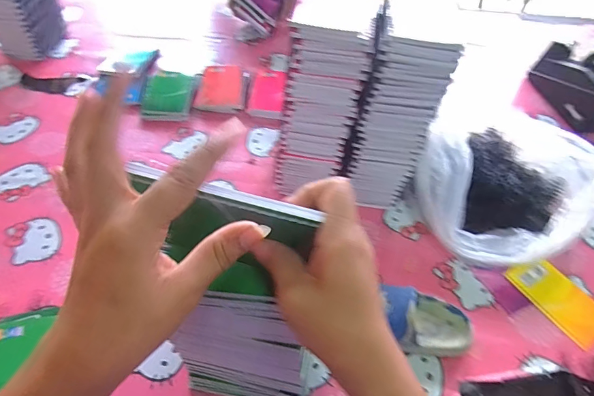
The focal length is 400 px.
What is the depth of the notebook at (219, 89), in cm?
81.8
